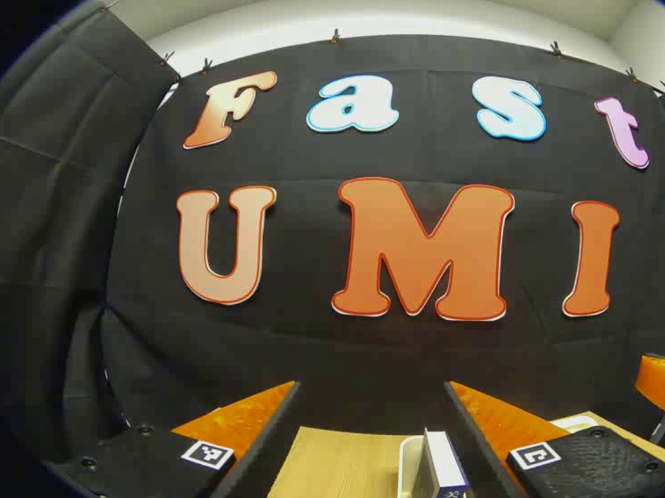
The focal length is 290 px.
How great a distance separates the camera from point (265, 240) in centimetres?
61.7

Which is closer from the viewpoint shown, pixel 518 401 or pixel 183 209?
pixel 518 401

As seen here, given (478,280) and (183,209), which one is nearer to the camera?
(478,280)

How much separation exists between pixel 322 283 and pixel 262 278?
138 millimetres

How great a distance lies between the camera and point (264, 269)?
2.018 ft

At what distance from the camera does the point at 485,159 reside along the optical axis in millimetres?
533

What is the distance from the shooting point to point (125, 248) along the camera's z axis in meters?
0.754

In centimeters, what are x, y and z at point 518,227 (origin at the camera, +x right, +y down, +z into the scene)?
(38.8, -5.4, 51.1)

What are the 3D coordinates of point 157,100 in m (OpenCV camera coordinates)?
(-0.703, -0.651, 0.824)

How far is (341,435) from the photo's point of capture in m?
0.567

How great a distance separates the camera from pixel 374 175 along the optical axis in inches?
22.78

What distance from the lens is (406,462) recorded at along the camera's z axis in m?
0.309

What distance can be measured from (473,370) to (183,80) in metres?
1.391

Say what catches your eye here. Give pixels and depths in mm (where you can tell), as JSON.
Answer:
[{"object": "wooden table", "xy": [336, 485]}, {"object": "white slotted bookshelf", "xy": [409, 467], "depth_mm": 306}, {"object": "blue book", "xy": [439, 489]}]

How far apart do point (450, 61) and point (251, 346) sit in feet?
3.208

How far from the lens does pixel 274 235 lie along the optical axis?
2.012 feet

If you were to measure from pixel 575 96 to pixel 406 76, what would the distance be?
1.553 feet
